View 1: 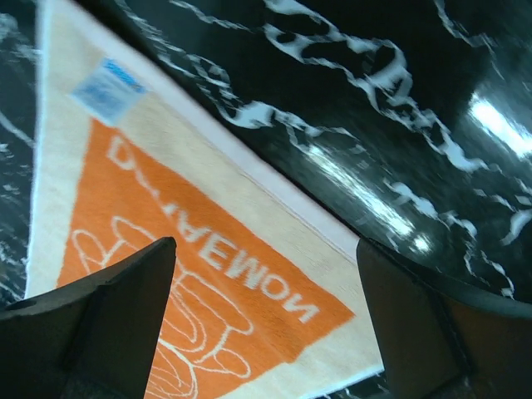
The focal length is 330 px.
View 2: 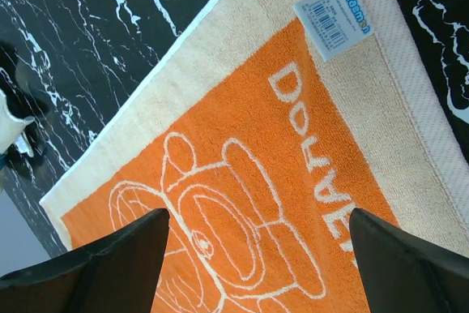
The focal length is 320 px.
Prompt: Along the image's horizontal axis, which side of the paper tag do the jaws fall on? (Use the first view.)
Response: right

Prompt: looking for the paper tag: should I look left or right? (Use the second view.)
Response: right

